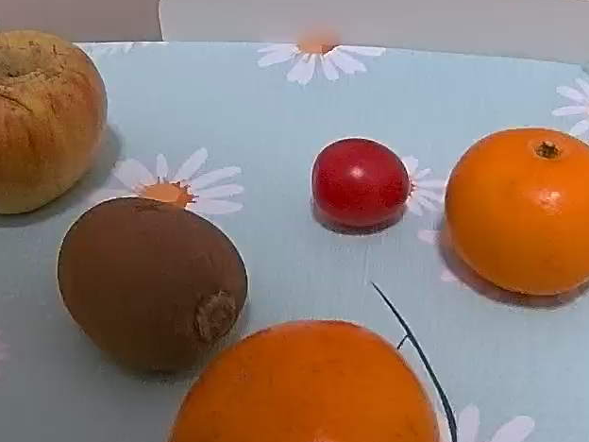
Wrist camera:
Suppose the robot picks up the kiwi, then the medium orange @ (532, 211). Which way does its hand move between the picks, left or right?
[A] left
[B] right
B

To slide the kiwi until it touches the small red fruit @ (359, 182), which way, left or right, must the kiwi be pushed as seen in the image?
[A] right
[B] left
A

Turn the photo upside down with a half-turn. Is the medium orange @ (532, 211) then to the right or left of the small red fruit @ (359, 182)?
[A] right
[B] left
B

